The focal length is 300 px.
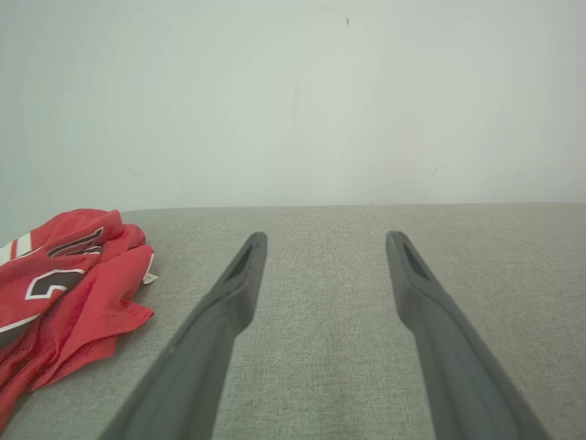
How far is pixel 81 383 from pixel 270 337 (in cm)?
12.7

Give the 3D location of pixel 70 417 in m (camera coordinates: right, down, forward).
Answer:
(-0.135, 0.120, 0.180)

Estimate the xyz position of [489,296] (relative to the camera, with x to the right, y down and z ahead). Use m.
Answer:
(0.169, 0.065, 0.234)

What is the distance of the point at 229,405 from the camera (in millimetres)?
177

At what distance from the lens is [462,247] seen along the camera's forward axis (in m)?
0.304

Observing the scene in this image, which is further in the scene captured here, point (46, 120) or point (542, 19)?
point (46, 120)

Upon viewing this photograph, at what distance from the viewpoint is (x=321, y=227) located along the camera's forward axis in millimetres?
355

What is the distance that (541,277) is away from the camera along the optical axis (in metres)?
0.252

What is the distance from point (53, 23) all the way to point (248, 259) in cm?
63.0

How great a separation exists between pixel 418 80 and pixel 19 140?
72.7 cm

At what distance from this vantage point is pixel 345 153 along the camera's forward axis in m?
0.560

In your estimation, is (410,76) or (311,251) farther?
(410,76)

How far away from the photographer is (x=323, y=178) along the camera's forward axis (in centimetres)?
58.2

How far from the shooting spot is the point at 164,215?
1.401ft

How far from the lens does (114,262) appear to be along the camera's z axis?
24.2 centimetres

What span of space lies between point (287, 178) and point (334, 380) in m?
0.443

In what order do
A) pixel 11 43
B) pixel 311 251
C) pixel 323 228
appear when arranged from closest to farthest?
pixel 311 251 → pixel 323 228 → pixel 11 43

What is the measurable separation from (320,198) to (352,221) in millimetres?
236

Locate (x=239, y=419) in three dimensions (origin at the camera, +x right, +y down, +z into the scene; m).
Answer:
(-0.031, 0.117, 0.170)

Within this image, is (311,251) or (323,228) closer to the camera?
(311,251)

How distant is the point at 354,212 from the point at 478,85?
0.356 meters

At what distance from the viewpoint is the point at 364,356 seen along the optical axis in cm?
19.6

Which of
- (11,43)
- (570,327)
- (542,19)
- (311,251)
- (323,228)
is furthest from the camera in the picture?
(11,43)
